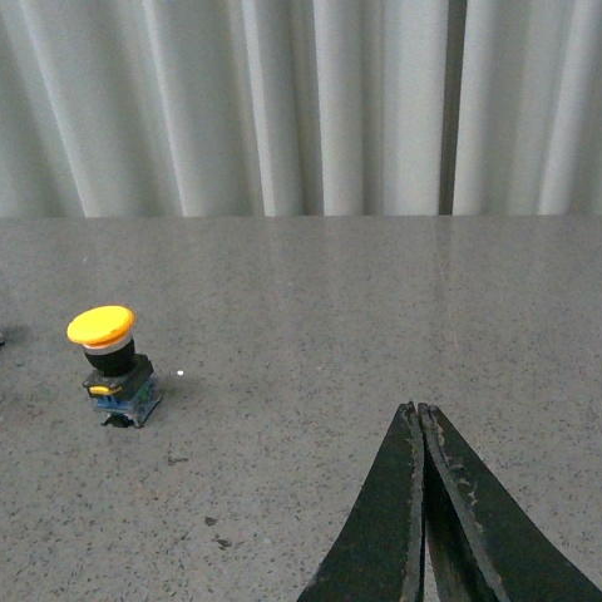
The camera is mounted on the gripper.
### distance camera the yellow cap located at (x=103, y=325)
Roughly 29.5 cm from the viewpoint.

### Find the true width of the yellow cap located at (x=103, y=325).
I'd say 3.6 cm.

